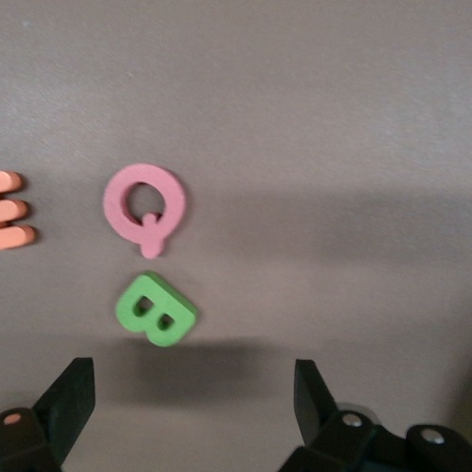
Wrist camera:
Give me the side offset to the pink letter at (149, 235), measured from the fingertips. Around 0.7 inches to the left.
